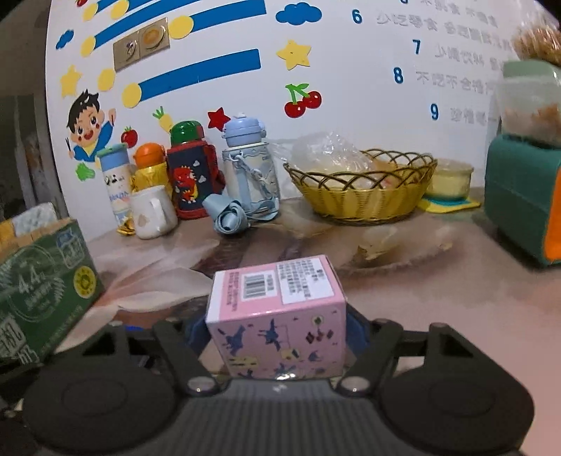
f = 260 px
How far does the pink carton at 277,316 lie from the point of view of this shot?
about 10.7cm
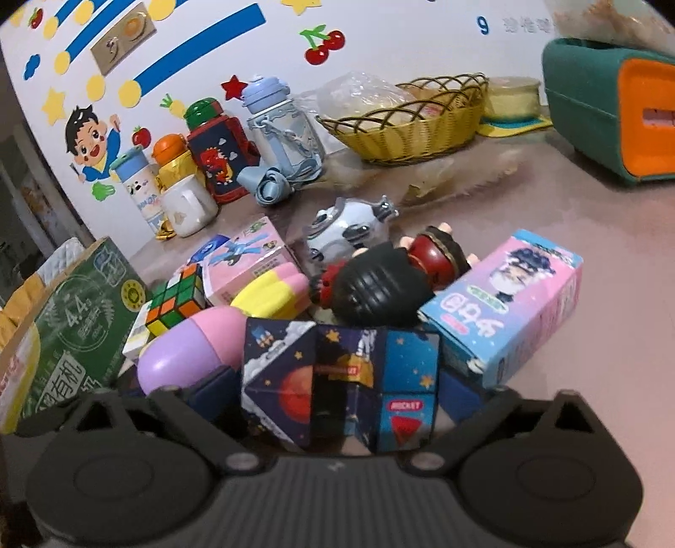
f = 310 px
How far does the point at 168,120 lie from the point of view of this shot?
about 48.5cm
